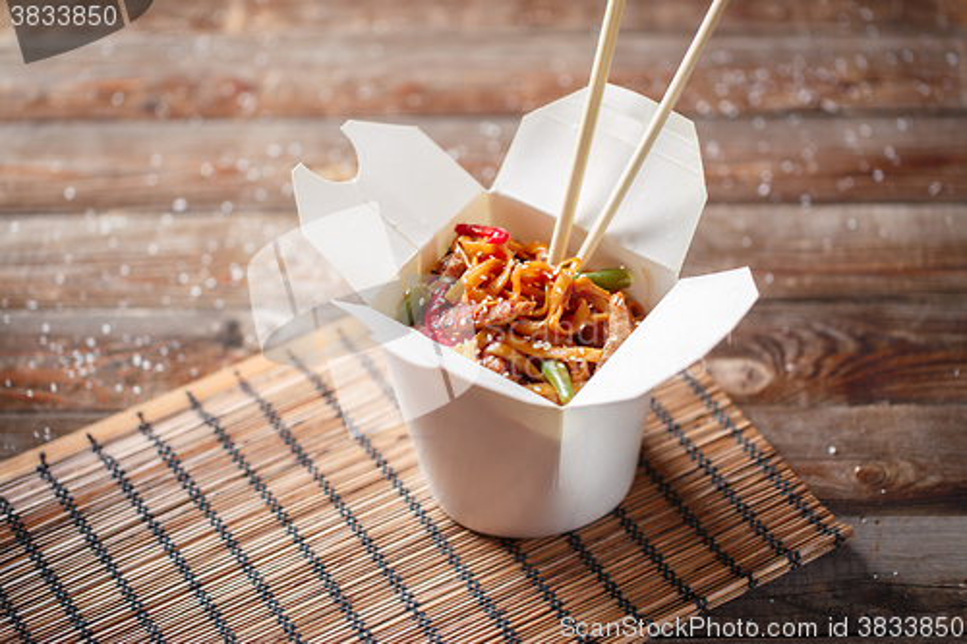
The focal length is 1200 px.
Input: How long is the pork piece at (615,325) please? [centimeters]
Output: About 2.9 cm.
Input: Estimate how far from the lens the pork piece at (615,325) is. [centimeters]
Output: About 44.7 cm.
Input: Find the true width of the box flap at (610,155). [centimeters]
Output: About 7.6 cm.
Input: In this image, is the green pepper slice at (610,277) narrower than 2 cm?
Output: Yes.
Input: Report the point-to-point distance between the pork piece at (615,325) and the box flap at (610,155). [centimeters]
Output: About 6.8 cm.
